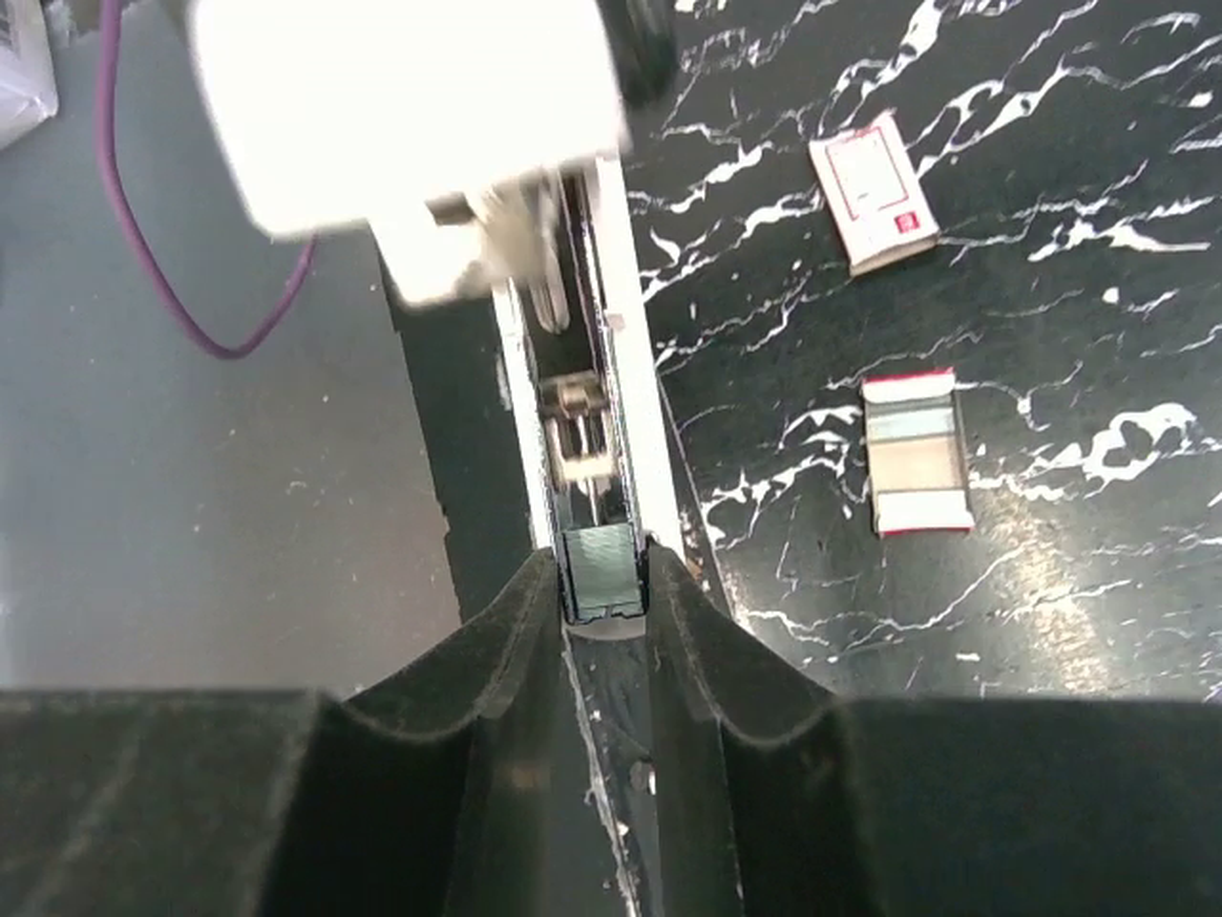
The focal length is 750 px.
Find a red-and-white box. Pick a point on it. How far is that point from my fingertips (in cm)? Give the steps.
Where the fingertips would meet: at (604, 565), depth ≈ 14.9 cm
Red-and-white box: at (863, 167), depth ≈ 34.5 cm
Forward = object depth − fingertip depth = 34.5 − 14.9 = 19.6 cm
Right of the fingertips ≈ 11.8 cm
Down from the fingertips ≈ -15.8 cm
Straight-line distance = √(forward² + right² + down²) = √(19.6² + 11.8² + (-15.8)²) = 27.8 cm
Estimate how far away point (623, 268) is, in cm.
13.6
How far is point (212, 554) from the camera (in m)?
0.461
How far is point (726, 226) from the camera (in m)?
0.376
